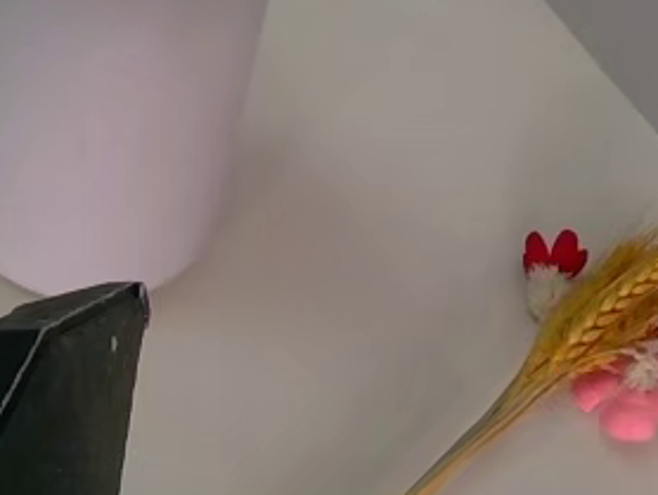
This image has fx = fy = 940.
Operator: The cylinder vase at [110, 31] is how far from the camera, in inches? Round it. Answer in a sentence.
Robot: It's 8 inches away.
Operator: Please report the distance between the lens and point [531, 344]. In inches, please. Round it. Answer in a sentence.
Robot: I'd say 13 inches.
Operator: Depth estimate for point [431, 252], please. In inches, please. Round it. Answer in a sentence.
Robot: The camera is 13 inches from point [431, 252].
Operator: Could you check which is nearer to the camera, point [176, 235] or point [562, 157]? Answer in a sentence.
Robot: I'd say point [176, 235].
Operator: How far is point [214, 278] from me, looking through this camera, in inches? Round it. Tell me briefly.
Robot: About 12 inches.
Operator: What's the range from the camera to point [621, 193], in inches? Round it. Tell me briefly.
Robot: 15 inches from the camera.
Operator: Need depth of point [337, 455] from the camera. In inches, please. Round it. Tell me briefly.
Robot: Approximately 11 inches.
